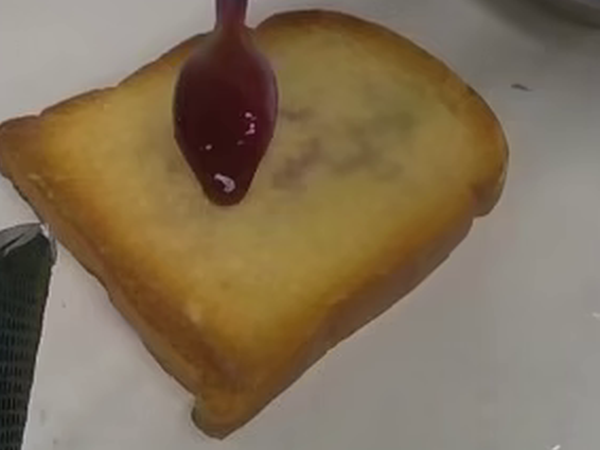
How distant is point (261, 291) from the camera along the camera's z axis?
0.207m

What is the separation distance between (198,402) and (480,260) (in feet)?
0.331

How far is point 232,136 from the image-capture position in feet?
0.731

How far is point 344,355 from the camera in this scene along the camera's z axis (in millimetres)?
228

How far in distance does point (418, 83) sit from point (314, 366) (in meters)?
0.097

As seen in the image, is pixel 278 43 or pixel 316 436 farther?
pixel 278 43

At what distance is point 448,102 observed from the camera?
0.261 metres

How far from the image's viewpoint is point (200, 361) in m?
0.195

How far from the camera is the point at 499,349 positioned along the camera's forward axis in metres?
0.235

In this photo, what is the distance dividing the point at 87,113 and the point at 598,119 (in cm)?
17.5

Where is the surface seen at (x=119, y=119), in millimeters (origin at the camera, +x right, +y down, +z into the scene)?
(-52, -30, 242)

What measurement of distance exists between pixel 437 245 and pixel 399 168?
0.079 feet

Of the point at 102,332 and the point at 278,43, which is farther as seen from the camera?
the point at 278,43

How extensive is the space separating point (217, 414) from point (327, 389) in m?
0.038

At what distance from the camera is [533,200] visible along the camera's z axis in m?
0.271

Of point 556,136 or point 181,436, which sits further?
point 556,136

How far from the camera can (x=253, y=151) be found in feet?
0.741

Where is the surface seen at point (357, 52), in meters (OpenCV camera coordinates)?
(0.019, -0.056, 0.273)

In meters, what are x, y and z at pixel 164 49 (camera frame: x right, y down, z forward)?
(-0.048, -0.062, 0.296)

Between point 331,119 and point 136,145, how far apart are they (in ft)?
0.191

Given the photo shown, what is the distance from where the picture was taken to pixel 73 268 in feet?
0.769
